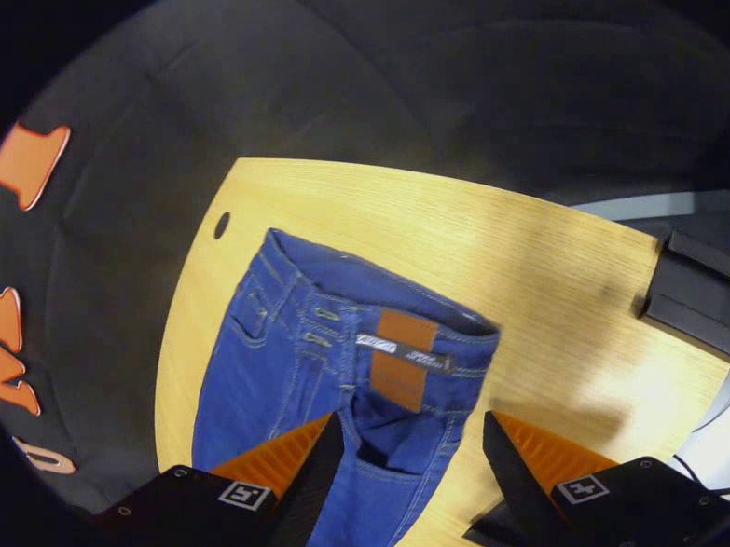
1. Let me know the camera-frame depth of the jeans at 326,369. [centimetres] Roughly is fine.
20
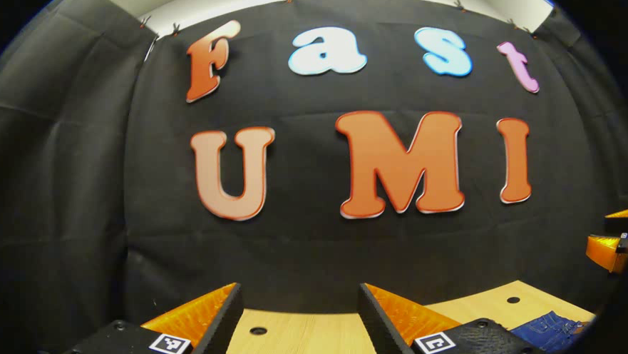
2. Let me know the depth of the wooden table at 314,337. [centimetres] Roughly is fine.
53
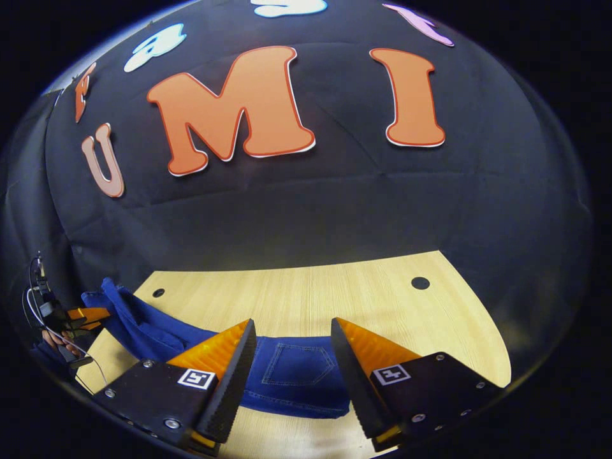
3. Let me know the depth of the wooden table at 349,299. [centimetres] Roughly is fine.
51
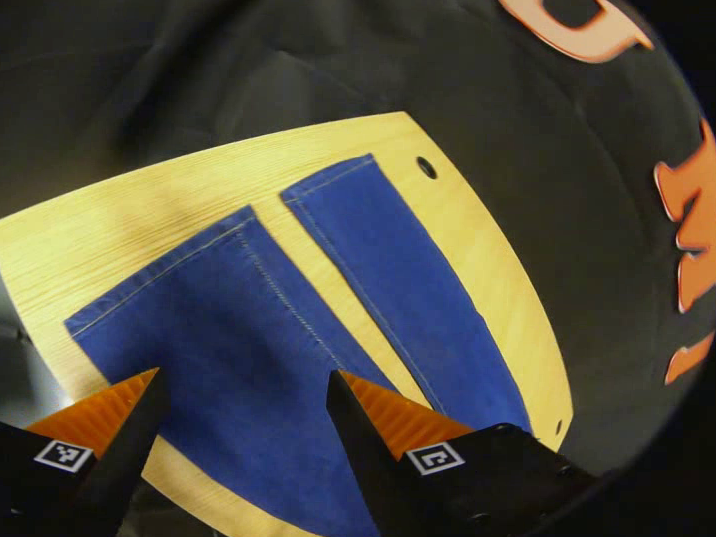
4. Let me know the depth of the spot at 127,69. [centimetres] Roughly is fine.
37
